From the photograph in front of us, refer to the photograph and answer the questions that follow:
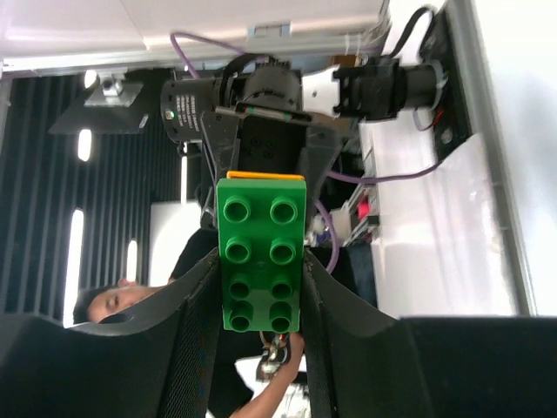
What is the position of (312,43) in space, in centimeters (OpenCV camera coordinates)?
(7.9, -40.5, 80.6)

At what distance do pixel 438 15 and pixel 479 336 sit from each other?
57.3 cm

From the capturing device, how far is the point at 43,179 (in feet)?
9.642

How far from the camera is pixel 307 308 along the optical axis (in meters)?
0.105

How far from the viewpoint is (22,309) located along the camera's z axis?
2.667 metres

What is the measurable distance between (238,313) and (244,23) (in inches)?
32.05

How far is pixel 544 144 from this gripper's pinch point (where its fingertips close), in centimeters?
30.4

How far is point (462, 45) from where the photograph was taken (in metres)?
0.434

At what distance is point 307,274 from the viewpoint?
11.0 cm

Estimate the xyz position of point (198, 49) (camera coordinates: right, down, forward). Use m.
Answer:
(-0.187, -0.385, 0.791)

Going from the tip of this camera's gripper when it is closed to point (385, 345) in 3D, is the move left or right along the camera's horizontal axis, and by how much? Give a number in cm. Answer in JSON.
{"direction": "right", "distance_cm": 1.9}

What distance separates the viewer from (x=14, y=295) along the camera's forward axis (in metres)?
2.611

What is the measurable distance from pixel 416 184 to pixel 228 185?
22.49 inches

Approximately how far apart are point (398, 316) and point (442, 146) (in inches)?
17.16

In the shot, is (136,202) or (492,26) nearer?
(492,26)

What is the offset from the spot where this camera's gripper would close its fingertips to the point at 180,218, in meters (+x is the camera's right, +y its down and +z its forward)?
(-1.263, 0.034, 4.261)

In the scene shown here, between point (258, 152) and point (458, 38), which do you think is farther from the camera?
point (458, 38)

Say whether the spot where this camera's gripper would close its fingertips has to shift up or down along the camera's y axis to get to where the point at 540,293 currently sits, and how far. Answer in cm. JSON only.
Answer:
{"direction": "down", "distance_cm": 5.8}

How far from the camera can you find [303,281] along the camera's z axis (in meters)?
0.118

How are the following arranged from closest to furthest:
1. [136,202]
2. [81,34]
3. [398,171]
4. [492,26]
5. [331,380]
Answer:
[331,380] → [492,26] → [398,171] → [81,34] → [136,202]

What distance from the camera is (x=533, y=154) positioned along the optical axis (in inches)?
12.58

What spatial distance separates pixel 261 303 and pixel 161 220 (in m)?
4.549

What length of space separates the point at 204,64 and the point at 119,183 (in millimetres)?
3603

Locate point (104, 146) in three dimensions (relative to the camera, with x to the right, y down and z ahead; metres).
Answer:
(-1.940, -0.752, 3.777)

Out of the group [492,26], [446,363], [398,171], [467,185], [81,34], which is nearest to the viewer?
[446,363]

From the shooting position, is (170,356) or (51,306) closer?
(170,356)

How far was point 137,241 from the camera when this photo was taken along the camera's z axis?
13.952 ft
